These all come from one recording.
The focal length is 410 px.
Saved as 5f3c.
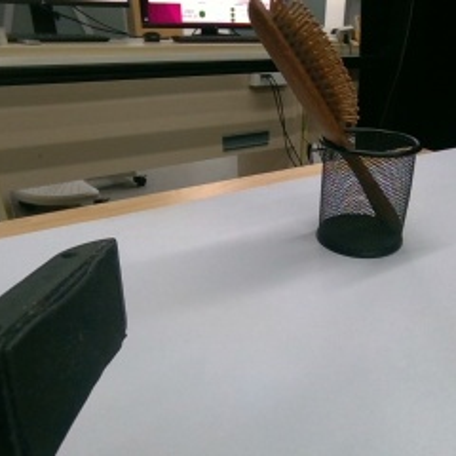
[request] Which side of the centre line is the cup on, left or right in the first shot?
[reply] right
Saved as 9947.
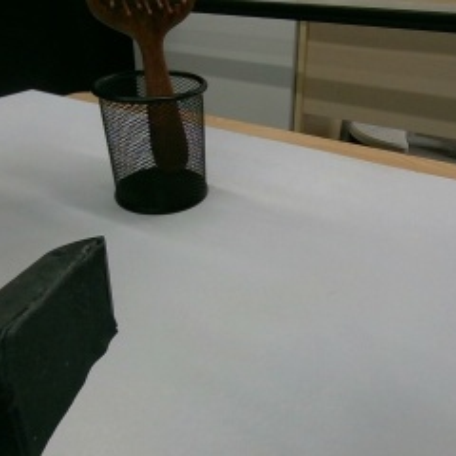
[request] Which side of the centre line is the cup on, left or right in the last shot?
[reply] left
